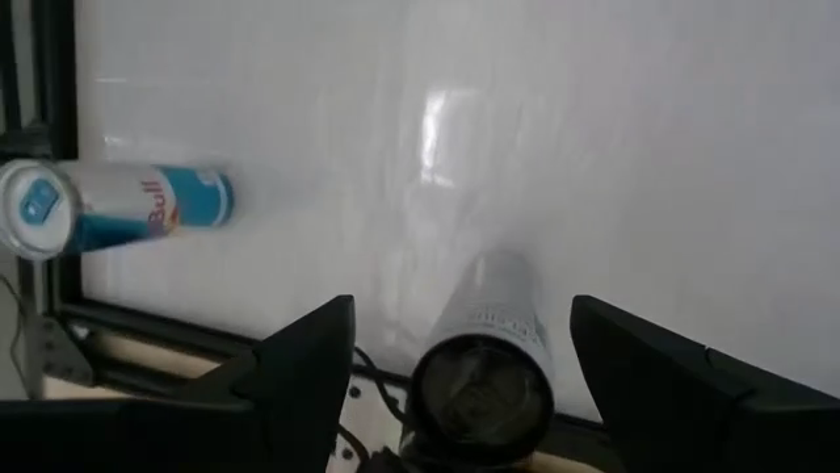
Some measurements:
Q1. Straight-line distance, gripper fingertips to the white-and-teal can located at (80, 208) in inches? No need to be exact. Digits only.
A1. 10

